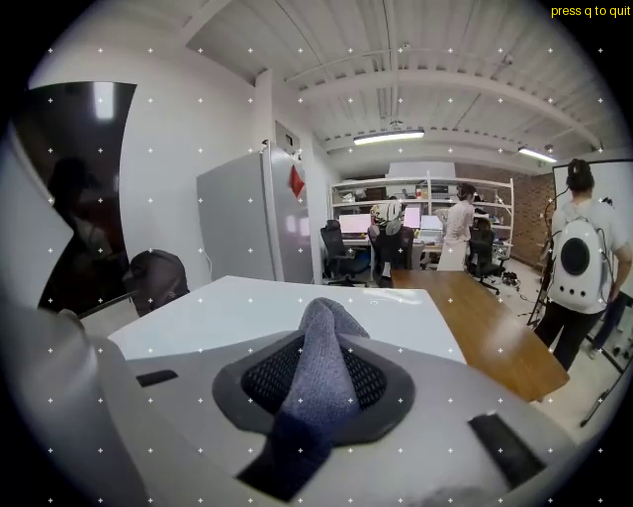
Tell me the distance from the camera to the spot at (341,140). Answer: 2.73 metres
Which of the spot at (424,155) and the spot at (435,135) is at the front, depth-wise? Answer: the spot at (435,135)
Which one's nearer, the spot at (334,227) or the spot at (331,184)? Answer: the spot at (334,227)
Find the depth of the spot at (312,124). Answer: 2.19 metres
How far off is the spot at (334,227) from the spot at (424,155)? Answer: 2.69 metres
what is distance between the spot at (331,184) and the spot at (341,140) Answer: 1.01 metres
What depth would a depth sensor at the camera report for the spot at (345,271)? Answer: 2.12 metres
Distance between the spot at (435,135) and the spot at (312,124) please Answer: 2.48 metres
